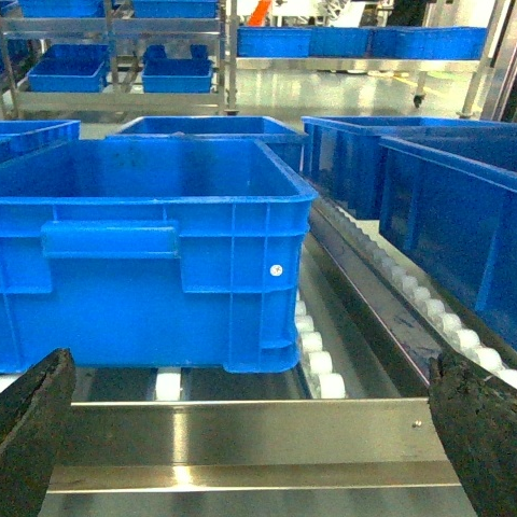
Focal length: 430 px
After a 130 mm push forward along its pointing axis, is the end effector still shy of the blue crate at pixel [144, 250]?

Yes

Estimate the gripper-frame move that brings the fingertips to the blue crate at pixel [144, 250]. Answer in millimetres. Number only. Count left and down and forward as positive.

(59, 82, 211)

